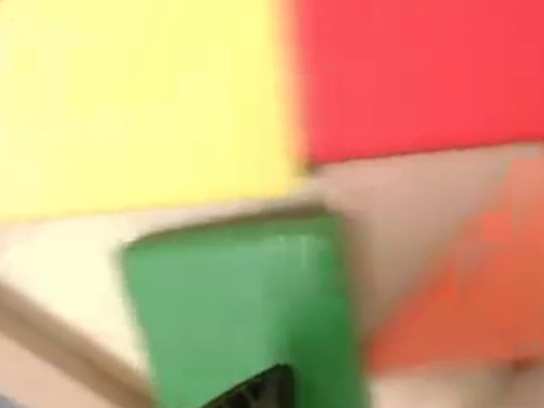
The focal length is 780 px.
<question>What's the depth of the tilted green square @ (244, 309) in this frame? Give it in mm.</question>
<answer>126</answer>
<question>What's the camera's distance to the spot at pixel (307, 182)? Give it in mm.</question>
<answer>123</answer>
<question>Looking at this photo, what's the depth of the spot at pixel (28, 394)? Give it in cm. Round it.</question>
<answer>14</answer>
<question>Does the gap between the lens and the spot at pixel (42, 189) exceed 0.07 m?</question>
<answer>Yep.</answer>
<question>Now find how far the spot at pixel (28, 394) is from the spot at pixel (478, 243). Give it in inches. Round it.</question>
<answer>3</answer>
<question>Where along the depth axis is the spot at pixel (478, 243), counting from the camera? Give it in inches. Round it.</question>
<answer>5</answer>
